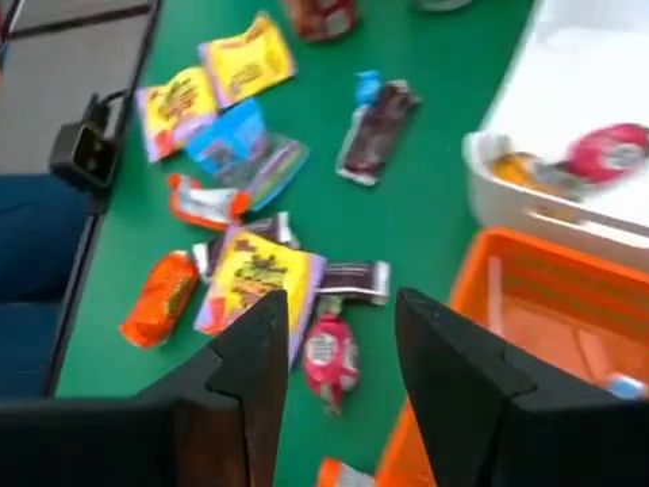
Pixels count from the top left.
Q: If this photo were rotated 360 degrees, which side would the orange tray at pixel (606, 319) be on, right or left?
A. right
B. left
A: A.
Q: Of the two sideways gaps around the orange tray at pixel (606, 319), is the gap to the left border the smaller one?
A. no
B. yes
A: A.
